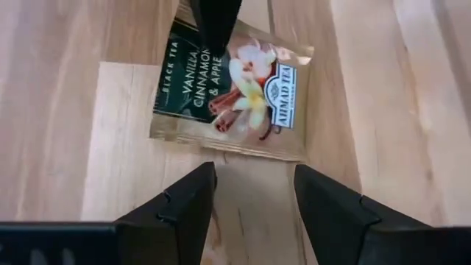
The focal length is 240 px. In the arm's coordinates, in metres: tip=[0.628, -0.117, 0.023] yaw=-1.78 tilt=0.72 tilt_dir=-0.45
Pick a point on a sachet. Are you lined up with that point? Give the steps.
Sachet: pixel (250, 118)
Going straight down, the gripper lands at: (258, 176)
Offset right in the image ≈ -0.004 m
Offset up in the image ≈ 0.027 m
Image right, in the arm's axes = (cos(yaw), sin(yaw)) = (cos(-1.78), sin(-1.78)) = (-0.208, -0.978)
Image up, in the arm's axes = (-sin(yaw), cos(yaw)) = (0.978, -0.208)
Move = offset right · image right + offset up · image up = -0.004 · (-0.208, -0.978) + 0.027 · (0.978, -0.208) = (0.027, -0.002) m
New position = tip + move = (0.628, -0.117) + (0.027, -0.002) = (0.655, -0.119) m
Distance to move = √(0.027² + (-0.002)²) = 0.027 m
Lined up (within 0.02 m)? 0.027 ≥ 0.02, so no
